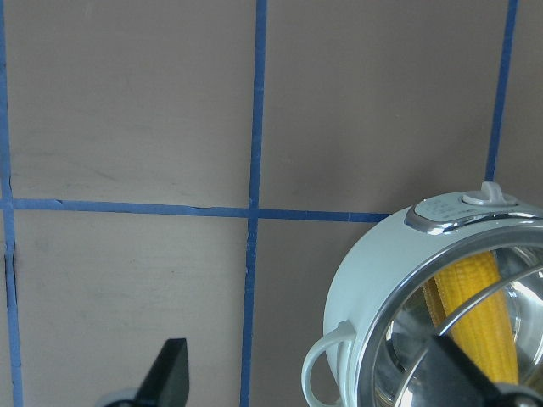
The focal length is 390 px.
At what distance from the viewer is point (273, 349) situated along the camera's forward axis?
42.2cm

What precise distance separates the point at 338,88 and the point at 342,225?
0.450 ft

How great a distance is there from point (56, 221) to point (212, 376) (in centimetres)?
22.8

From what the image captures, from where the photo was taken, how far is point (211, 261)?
1.323 feet

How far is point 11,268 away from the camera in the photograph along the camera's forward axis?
39.5 centimetres

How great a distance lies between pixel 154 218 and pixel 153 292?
0.079 meters

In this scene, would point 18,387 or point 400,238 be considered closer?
point 400,238

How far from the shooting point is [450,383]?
12.6 centimetres

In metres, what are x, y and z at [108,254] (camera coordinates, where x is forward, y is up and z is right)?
(0.397, -0.053, -0.169)

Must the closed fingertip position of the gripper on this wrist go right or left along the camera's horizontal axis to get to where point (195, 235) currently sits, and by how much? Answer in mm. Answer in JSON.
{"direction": "left", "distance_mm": 93}

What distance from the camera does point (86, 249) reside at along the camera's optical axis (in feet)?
1.297

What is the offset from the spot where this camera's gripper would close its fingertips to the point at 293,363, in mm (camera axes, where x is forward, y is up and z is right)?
(265, -116, 9)

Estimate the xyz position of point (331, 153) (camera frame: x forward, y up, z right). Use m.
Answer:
(0.392, 0.049, 0.056)

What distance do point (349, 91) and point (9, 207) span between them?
352 millimetres

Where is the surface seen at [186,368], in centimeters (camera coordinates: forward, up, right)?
(14.4, -6.1, -3.3)

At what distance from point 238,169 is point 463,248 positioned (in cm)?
21.4

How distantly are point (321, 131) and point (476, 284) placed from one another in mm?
194

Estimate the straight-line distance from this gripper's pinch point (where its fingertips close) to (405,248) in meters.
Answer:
0.166

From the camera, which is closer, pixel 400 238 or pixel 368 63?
pixel 400 238

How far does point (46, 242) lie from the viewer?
39.2 centimetres

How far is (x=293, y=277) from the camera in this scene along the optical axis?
0.410 meters

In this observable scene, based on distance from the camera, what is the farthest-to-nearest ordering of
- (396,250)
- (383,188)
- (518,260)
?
(383,188), (518,260), (396,250)

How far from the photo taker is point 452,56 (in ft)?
1.256

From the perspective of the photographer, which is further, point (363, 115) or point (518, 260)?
point (363, 115)

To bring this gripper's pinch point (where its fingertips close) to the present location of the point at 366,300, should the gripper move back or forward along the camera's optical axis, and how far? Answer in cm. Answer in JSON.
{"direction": "forward", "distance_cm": 13.4}

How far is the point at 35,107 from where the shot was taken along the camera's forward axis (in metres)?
0.372

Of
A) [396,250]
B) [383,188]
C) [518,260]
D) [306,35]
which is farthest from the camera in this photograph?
[383,188]
